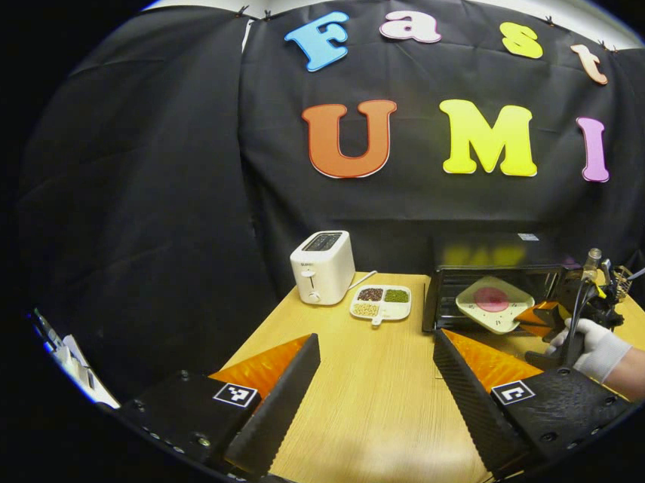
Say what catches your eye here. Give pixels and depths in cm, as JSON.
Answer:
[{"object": "oven", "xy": [492, 253], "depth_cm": 39.9}, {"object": "white toaster", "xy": [322, 267], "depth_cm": 58.4}, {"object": "desk", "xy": [373, 396], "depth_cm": 33.4}]

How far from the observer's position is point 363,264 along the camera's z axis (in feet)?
2.755

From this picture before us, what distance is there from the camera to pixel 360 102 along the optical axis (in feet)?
2.215

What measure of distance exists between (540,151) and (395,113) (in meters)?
0.534

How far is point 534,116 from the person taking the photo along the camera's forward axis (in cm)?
47.2

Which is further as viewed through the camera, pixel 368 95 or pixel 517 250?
pixel 368 95

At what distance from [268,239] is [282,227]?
7.7cm

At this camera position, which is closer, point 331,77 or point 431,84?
point 431,84

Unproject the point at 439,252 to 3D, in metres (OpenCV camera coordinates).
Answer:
(0.234, 0.027, 0.445)

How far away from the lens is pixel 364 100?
670mm

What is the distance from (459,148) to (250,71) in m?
0.837

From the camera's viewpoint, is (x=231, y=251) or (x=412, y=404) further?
(x=231, y=251)

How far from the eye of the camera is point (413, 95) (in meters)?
0.616

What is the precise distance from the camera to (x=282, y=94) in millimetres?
703

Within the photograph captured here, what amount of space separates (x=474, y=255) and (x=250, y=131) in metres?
0.813

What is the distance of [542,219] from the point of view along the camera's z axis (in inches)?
22.42

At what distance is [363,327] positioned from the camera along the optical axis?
1.729 feet

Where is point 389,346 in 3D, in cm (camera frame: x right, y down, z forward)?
(13.0, 25.5, 45.3)
